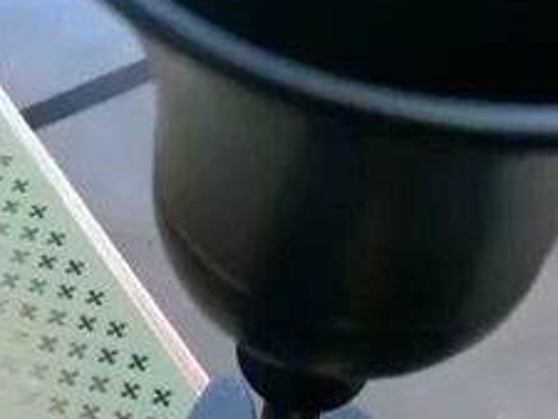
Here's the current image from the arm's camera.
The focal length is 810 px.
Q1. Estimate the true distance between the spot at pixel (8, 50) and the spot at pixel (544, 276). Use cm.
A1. 120.2 cm.

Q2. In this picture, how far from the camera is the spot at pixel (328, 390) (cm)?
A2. 8.6 cm.

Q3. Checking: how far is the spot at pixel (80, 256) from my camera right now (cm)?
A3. 30.4 cm.

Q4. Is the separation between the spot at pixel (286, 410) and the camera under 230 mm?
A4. Yep.

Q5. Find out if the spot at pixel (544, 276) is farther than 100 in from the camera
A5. Nope.

